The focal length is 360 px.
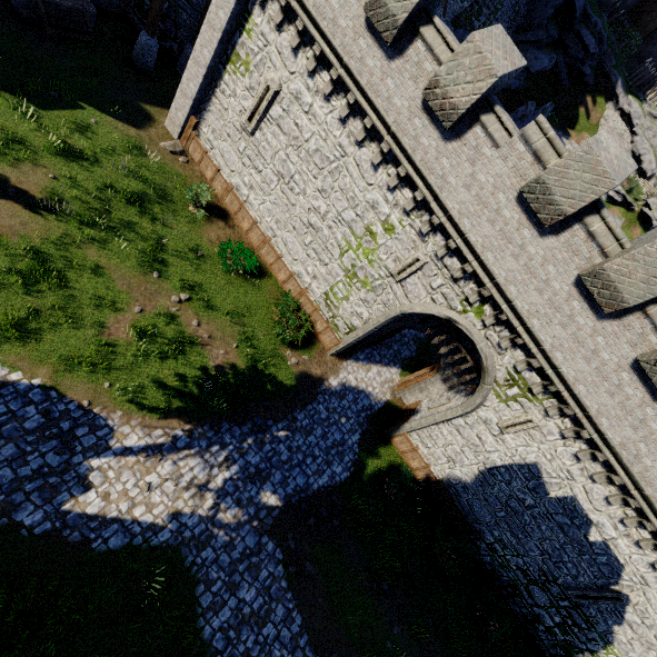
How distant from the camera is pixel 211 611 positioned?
9763 mm

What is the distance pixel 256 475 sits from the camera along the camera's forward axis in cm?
1250

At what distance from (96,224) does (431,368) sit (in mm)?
16019

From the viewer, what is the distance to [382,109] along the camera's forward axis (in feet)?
38.2

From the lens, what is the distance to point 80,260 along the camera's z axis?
11.9 metres

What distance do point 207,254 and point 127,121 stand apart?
22.3 feet

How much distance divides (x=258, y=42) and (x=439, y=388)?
16723 mm

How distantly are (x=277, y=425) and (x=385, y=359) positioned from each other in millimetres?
8427

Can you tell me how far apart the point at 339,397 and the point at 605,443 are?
9973 millimetres

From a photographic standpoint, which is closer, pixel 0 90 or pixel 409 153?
pixel 409 153

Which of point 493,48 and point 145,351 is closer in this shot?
point 493,48

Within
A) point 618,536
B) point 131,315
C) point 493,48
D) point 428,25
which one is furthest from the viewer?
point 618,536

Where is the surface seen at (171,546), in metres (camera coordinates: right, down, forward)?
(-4.48, 6.23, 10.02)

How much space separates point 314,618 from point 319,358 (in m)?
9.72

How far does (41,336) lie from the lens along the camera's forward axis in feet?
33.7

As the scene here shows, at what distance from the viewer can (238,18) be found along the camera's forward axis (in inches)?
531

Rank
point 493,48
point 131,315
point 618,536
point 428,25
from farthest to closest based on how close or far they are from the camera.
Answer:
point 618,536, point 131,315, point 428,25, point 493,48

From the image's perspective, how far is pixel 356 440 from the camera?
53.1 ft

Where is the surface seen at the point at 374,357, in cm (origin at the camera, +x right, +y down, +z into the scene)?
(251, 161, 1968)

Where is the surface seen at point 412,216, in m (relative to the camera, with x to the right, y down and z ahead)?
(3.05, -4.05, 12.96)

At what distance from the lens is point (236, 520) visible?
1141 centimetres

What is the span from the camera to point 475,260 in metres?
12.0

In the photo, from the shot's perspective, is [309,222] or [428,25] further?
[309,222]
